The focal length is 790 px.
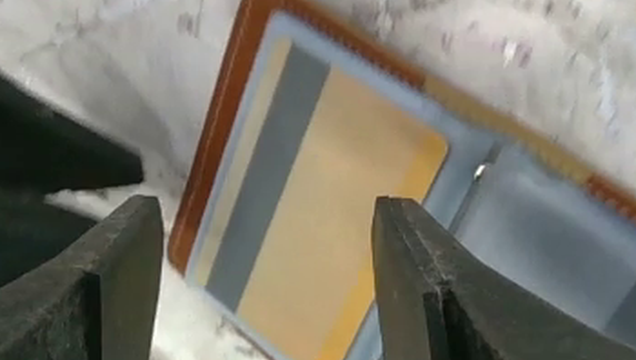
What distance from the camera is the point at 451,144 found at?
183mm

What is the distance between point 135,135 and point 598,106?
0.494 ft

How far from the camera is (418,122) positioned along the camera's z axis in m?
0.18

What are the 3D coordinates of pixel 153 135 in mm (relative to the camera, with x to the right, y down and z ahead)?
(-54, -15, 255)

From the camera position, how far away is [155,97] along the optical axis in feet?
0.82

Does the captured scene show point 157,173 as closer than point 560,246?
No

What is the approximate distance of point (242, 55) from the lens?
215mm

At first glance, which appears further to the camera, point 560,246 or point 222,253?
point 222,253

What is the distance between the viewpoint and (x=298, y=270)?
218 mm

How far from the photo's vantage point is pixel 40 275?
4.10 inches

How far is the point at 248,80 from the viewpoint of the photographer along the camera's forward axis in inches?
8.30

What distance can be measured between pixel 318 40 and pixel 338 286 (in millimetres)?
65

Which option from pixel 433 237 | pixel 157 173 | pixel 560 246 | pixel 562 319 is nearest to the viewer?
pixel 562 319

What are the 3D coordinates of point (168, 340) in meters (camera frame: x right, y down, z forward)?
(-0.052, 0.055, 0.278)

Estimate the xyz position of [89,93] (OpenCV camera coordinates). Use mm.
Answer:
(-79, -30, 268)

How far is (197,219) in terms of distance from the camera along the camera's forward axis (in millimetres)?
242

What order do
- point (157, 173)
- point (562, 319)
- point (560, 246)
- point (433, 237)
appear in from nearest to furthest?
point (562, 319) → point (433, 237) → point (560, 246) → point (157, 173)

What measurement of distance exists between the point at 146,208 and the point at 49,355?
0.06m

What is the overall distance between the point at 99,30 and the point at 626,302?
0.592ft

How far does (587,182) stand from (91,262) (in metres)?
0.11

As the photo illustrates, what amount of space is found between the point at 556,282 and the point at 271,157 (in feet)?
0.26

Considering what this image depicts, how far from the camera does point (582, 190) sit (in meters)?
0.17

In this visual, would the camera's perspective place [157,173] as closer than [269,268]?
No
